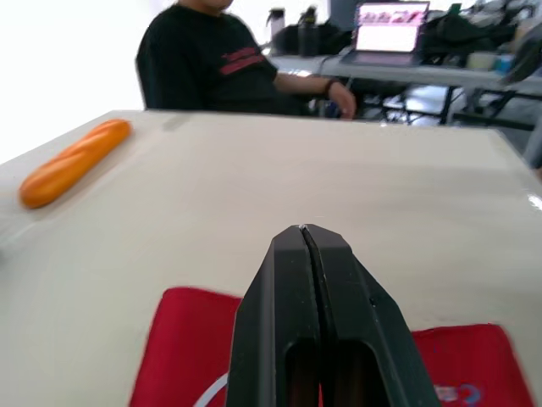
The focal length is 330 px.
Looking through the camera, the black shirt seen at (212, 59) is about 33.1 inches away.
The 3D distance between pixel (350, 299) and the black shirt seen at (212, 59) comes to 34.8 inches.
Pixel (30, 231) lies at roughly 13.8 inches from the camera.
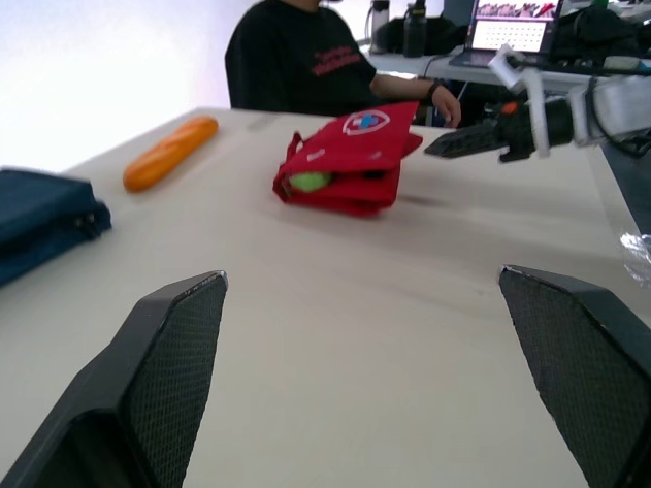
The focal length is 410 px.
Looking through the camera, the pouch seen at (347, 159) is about 18.0 inches away.
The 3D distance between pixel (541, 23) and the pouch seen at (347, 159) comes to 52.8 inches.
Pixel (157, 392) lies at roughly 2.5 inches from the camera.
